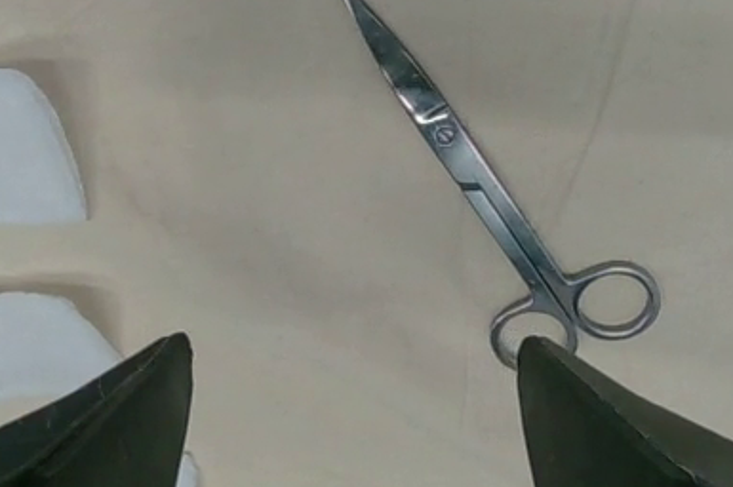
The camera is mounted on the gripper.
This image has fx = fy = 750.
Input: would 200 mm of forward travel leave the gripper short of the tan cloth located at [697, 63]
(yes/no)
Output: no
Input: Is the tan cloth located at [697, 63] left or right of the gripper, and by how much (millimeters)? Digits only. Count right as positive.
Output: +86
